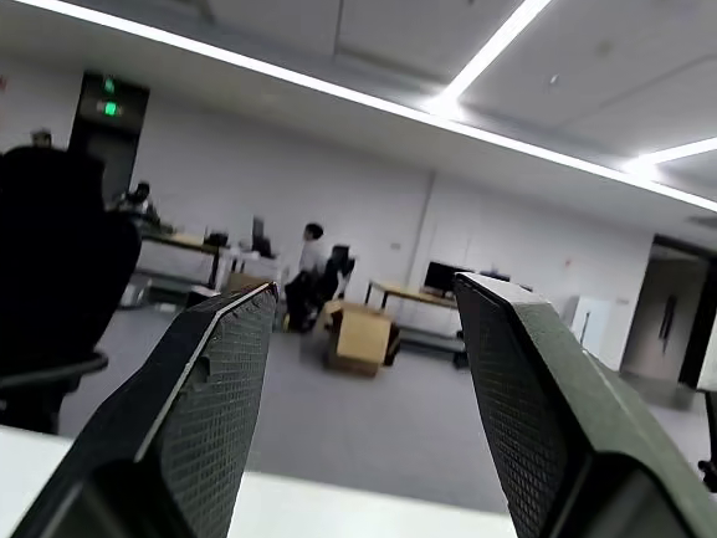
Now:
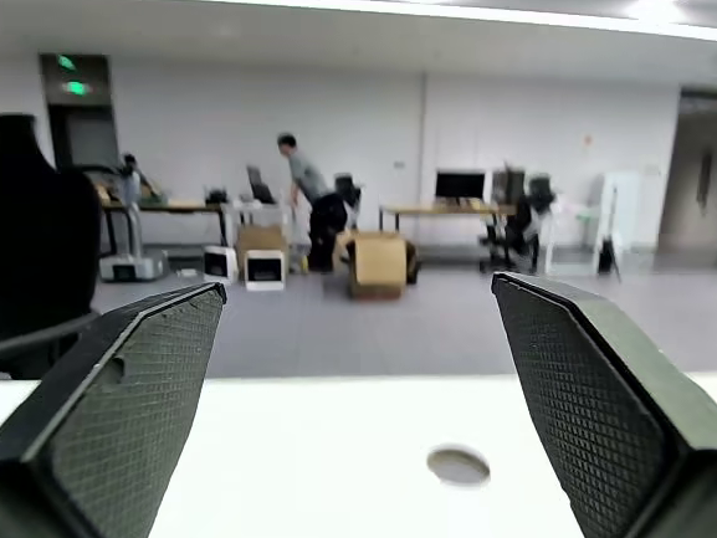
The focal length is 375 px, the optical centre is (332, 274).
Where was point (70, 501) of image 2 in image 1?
on the gripper
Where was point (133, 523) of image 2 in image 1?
on the gripper
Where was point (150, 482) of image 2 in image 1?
on the gripper
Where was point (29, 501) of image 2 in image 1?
on the gripper
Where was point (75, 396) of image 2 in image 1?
on the gripper
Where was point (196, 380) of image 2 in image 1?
on the gripper
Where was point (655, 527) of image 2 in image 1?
on the gripper
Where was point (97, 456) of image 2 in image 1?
on the gripper
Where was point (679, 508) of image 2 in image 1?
on the gripper
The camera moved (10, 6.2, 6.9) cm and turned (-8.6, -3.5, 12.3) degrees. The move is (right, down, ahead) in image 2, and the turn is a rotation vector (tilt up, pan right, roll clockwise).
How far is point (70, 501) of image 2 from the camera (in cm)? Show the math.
Same point in image 1: it moves with the camera, so can't triangulate
Depth ≈ 4.8 cm
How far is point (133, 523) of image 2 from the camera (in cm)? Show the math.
Same point in image 1: it moves with the camera, so can't triangulate
Depth ≈ 6.0 cm
